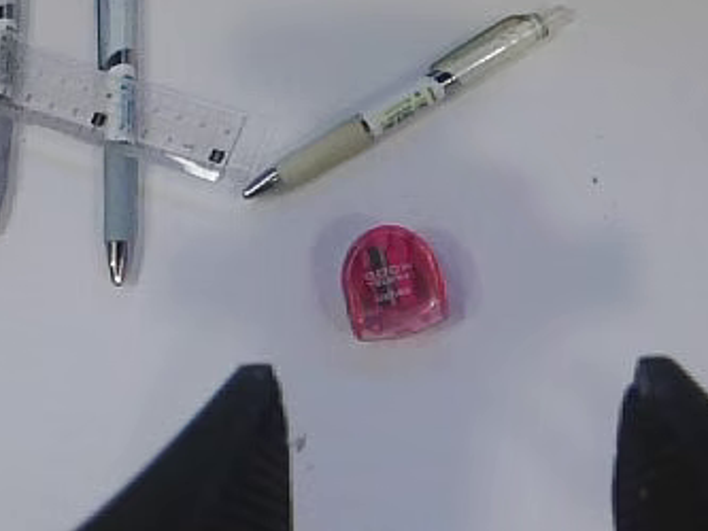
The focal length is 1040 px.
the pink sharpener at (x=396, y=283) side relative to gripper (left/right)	left
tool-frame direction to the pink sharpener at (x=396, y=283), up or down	down
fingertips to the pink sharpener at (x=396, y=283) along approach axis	22.9 cm
